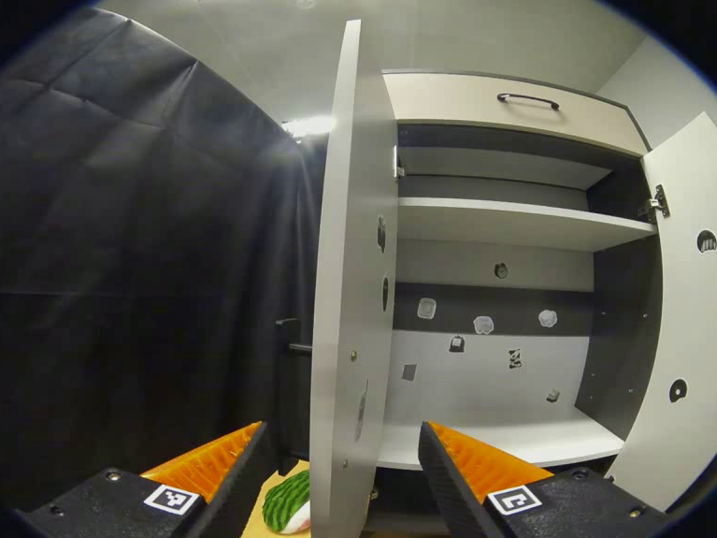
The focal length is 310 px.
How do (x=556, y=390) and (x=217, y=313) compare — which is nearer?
(x=556, y=390)

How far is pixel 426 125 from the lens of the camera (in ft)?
1.496

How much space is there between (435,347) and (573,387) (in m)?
0.374

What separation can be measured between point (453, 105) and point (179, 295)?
0.730 meters

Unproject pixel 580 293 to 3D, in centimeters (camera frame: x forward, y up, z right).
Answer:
(54.4, -4.8, 50.9)

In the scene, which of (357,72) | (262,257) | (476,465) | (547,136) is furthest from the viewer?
(262,257)

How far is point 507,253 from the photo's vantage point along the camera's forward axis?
59.9cm

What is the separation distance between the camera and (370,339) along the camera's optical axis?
261mm

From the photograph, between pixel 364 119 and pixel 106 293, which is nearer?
pixel 364 119

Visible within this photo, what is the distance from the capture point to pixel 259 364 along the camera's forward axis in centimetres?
86.6

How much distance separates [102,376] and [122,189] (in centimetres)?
41.9

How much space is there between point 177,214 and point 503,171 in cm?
76.2

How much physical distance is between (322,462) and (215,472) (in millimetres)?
99

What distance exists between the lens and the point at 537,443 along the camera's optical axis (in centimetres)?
38.9

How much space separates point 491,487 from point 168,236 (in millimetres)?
727

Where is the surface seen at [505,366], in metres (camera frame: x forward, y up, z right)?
(0.571, -0.235, 0.327)

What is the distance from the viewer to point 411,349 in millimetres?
627

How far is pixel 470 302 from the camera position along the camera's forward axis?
0.608 metres

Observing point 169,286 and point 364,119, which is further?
point 169,286

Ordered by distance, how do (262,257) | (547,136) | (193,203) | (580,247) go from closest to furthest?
(547,136), (580,247), (193,203), (262,257)

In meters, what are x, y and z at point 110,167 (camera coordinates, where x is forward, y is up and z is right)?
(0.404, 0.242, -0.477)

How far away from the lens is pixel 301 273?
1034mm

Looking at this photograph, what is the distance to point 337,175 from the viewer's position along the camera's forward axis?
17.9 cm
